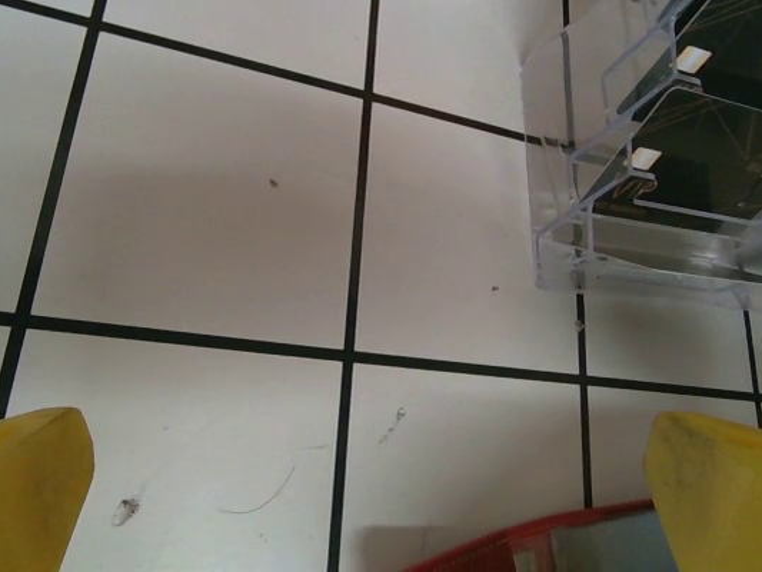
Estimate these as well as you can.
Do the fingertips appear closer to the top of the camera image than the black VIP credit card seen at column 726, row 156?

No.

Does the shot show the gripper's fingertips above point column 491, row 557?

Yes.

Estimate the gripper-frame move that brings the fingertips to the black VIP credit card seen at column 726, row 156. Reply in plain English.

13.2 centimeters right, 0.6 centimeters up and 12.8 centimeters forward in the gripper frame.

